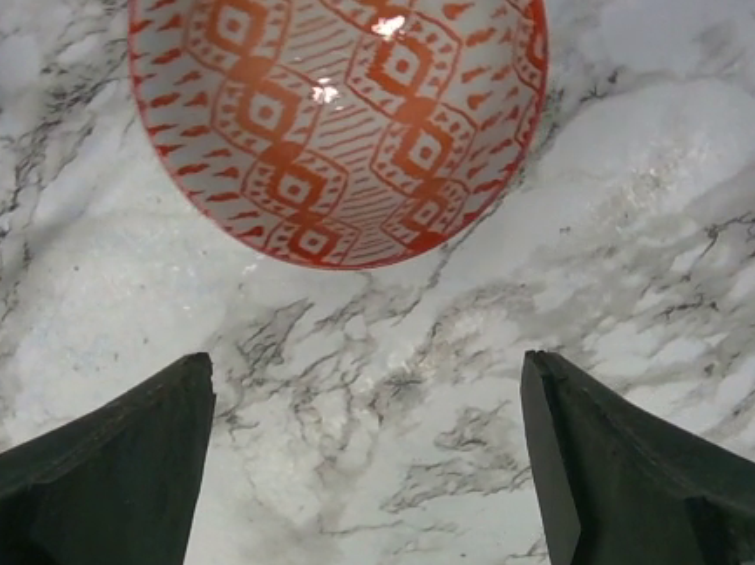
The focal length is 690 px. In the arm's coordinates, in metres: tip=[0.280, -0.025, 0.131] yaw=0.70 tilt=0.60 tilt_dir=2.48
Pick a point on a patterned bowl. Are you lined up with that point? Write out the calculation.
Patterned bowl: at (340, 23)
Where the gripper would land, going straight down: (426, 245)
Gap right in the image ≈ -0.027 m
Gap up in the image ≈ 0.079 m
Image right, in the arm's axes = (cos(yaw), sin(yaw)) = (cos(0.70), sin(0.70)) = (0.765, 0.644)
Image up, in the arm's axes = (-sin(yaw), cos(yaw)) = (-0.644, 0.765)
Move = gap right * image right + gap up * image up = -0.027 * (0.765, 0.644) + 0.079 * (-0.644, 0.765) = (-0.072, 0.043) m
Target = tip + move = (0.280, -0.025) + (-0.072, 0.043) = (0.208, 0.018) m
Distance to move = sqrt((-0.072)^2 + 0.043^2) = 0.084 m
Lined up (within 0.02 m)? 0.084 >= 0.02, so no
